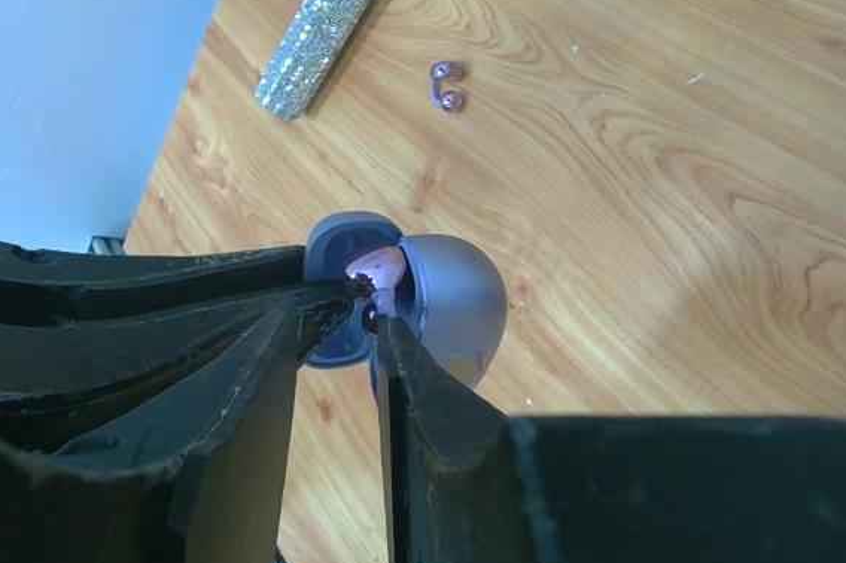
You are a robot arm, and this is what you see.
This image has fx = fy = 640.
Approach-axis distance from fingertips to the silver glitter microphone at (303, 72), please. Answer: Approx. 29.7cm.
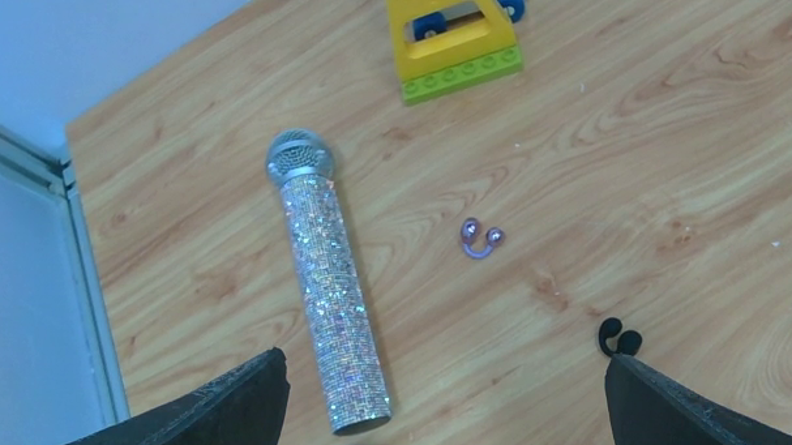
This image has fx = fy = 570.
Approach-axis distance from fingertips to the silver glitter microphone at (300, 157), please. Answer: Approx. 25.8cm.
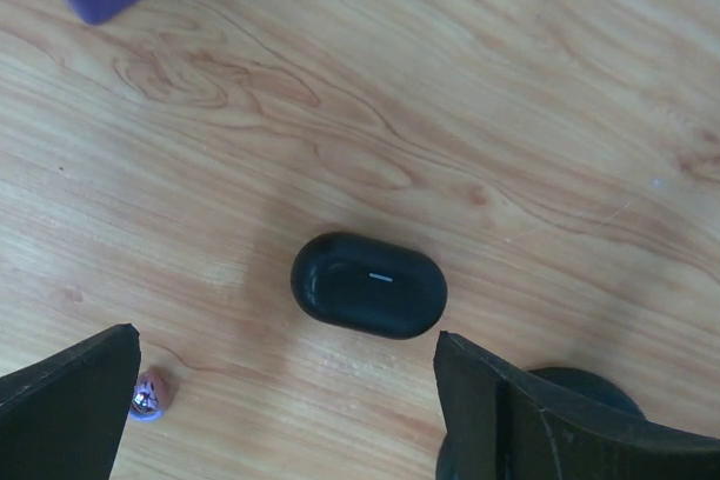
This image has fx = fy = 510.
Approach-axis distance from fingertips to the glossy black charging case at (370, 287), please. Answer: Approx. 4.7cm.
